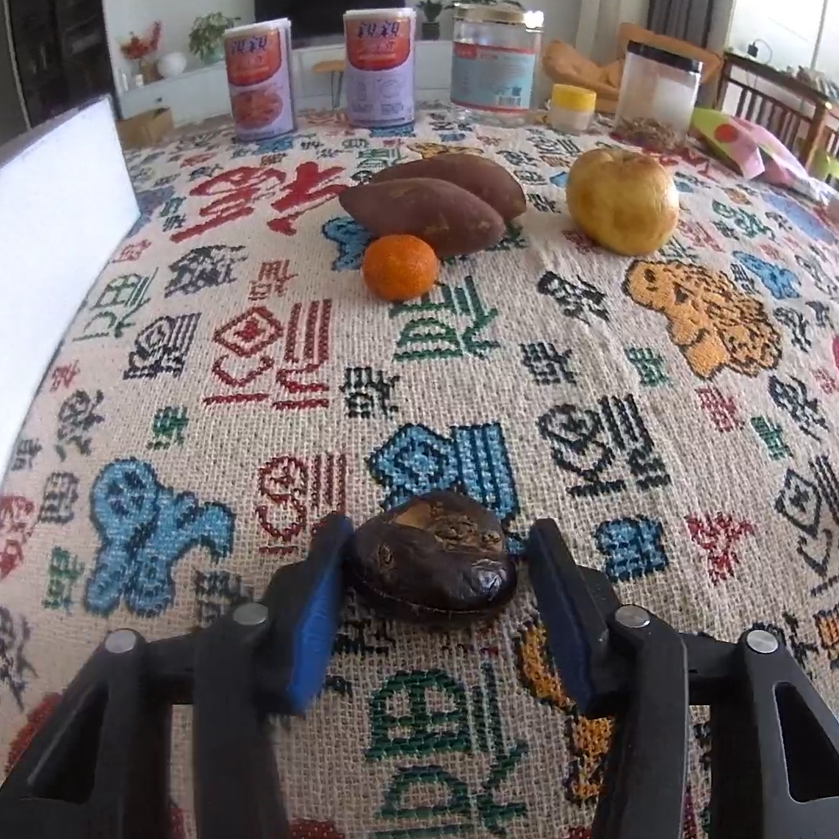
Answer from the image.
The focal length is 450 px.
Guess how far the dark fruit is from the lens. 9.7 cm
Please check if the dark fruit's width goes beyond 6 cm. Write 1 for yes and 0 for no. 0
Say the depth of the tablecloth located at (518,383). 16.3 cm
